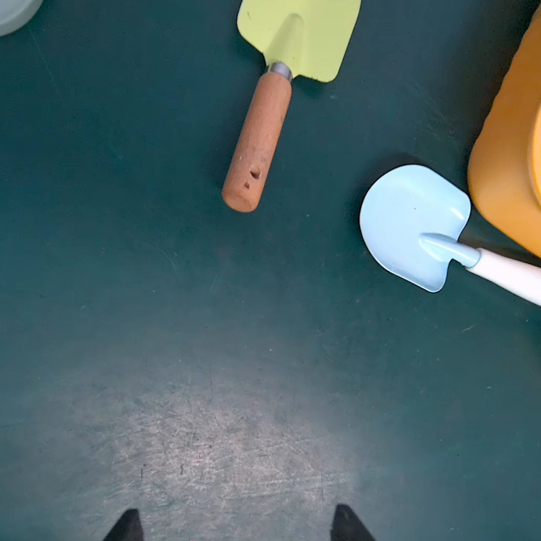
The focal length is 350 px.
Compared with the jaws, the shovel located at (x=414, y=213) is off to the right.
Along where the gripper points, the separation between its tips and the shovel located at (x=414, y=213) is 192 millimetres.
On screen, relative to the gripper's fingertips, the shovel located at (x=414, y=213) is higher.
